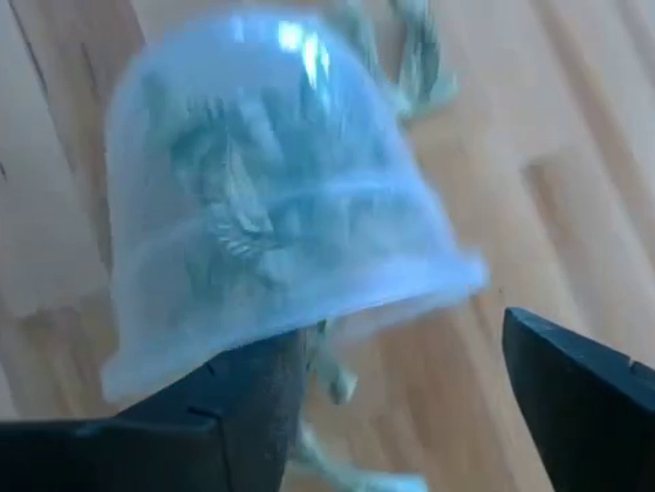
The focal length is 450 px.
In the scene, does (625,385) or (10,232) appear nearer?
(625,385)

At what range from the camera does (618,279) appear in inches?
7.67

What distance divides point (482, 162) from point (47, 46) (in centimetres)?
18.9

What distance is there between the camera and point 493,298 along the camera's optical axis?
189mm

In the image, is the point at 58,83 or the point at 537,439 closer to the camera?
the point at 537,439

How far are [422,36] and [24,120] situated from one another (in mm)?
167

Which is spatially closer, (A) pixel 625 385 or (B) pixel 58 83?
(A) pixel 625 385

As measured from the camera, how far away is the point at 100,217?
183mm

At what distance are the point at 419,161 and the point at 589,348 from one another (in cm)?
13.1

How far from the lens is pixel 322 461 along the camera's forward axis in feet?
0.575

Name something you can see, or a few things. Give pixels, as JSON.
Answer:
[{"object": "clear cup bin", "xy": [267, 205]}]

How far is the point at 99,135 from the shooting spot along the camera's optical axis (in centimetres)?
18.7

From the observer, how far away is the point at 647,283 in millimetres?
196

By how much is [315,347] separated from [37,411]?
4.05 inches

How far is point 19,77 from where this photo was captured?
18.8 cm

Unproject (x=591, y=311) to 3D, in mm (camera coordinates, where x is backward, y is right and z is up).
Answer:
(-192, 121, -30)

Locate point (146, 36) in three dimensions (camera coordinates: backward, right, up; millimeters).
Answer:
(-194, -75, 88)

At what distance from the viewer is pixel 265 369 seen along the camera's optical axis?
7.6 cm
